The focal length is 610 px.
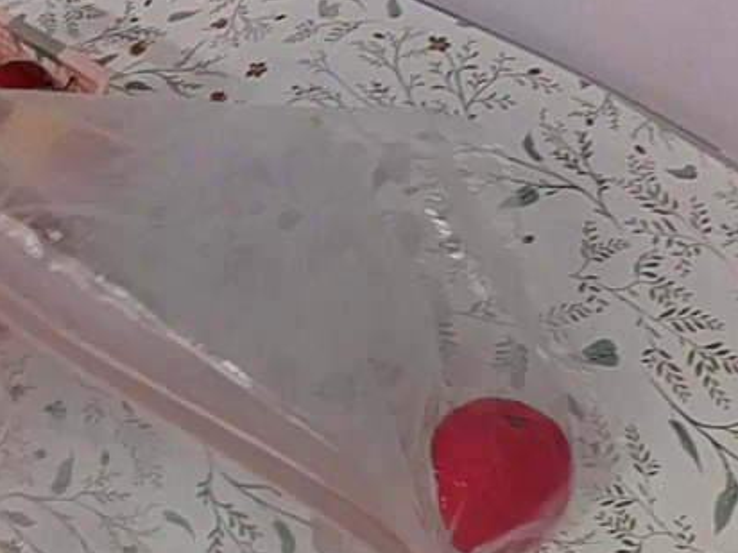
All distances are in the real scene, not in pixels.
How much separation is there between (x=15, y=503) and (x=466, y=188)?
1.202 feet

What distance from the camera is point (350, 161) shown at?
15.60 inches

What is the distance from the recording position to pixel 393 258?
362 millimetres

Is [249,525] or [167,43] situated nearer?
[249,525]

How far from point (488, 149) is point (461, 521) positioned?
26.5cm

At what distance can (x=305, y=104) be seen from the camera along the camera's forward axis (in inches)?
17.44

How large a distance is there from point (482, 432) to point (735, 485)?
0.195 m

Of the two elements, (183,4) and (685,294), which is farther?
(183,4)

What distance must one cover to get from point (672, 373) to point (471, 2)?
338 millimetres

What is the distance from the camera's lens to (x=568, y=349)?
36.0cm

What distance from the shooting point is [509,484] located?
0.839 ft

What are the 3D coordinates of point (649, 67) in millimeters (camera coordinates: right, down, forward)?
(214, -165, 419)

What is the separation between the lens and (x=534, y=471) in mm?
261

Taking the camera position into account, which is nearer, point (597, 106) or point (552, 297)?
point (552, 297)

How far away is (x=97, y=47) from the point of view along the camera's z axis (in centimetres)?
48.4

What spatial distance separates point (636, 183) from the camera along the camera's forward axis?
0.407 metres

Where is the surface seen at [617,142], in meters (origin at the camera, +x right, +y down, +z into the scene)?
(0.184, -0.102, 0.423)

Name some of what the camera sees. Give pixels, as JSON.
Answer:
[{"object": "bag", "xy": [208, 285]}]
